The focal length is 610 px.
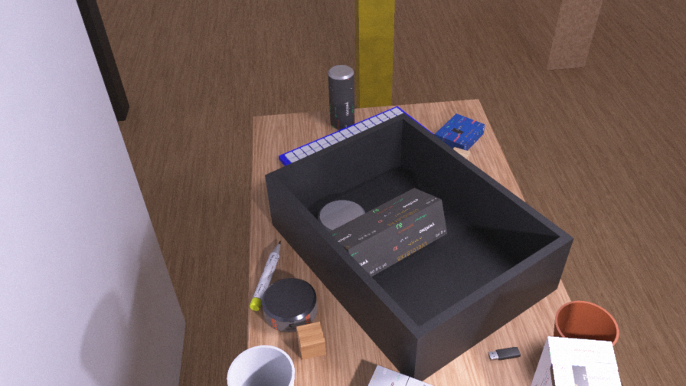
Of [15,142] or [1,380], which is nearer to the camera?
[1,380]

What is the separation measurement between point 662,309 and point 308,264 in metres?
1.33

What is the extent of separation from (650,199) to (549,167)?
1.202 feet

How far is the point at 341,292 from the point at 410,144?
0.34m

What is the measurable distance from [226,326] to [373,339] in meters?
1.03

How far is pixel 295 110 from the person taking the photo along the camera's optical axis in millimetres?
2673

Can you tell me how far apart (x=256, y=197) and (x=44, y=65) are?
42.3 cm

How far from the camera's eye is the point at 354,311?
0.94 metres

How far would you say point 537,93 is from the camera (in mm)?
2721

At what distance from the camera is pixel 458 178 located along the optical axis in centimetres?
107.1

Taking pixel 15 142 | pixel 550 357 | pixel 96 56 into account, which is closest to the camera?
pixel 550 357

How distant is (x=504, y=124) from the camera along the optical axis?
2559 millimetres

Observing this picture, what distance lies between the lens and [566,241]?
2.976 feet

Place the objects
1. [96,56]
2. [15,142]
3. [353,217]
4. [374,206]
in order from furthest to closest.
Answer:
[96,56] → [374,206] → [353,217] → [15,142]

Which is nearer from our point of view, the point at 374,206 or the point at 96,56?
the point at 374,206

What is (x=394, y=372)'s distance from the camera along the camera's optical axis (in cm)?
85.4

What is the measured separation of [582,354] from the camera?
68.8cm

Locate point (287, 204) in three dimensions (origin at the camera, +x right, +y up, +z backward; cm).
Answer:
(-9.0, -1.9, -100.2)

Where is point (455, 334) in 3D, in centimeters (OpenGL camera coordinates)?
(15.6, -19.6, -85.3)

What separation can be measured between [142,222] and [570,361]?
43.19 inches

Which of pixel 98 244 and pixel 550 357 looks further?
pixel 98 244

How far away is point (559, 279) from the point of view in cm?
97.5

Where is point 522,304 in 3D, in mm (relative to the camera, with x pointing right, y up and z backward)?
(275, -170, -941)
